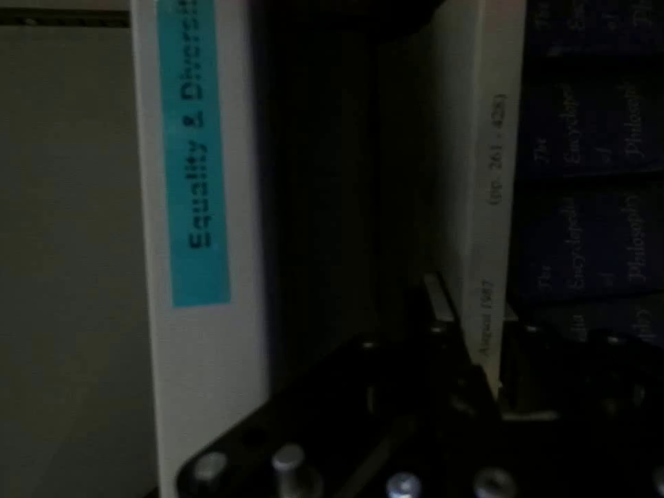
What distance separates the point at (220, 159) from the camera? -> approximately 10.6 cm
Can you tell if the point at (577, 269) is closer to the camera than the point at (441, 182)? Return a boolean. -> false
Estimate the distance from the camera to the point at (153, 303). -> approximately 10.5 cm
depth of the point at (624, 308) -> approximately 20.0 cm
